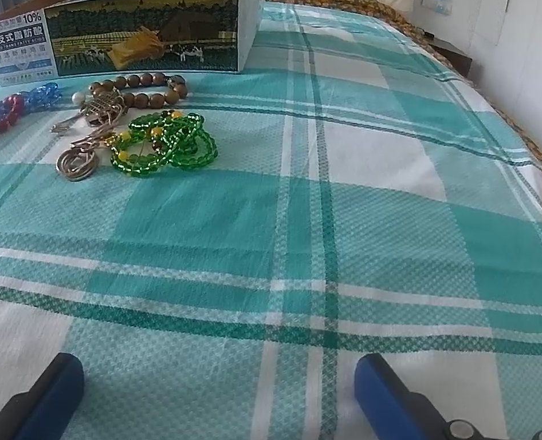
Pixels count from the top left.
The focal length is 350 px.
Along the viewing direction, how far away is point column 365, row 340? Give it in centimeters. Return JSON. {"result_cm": 12.5}
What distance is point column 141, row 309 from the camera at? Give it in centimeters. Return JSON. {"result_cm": 12.3}
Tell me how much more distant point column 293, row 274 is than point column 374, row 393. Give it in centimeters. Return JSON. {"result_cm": 4.9}
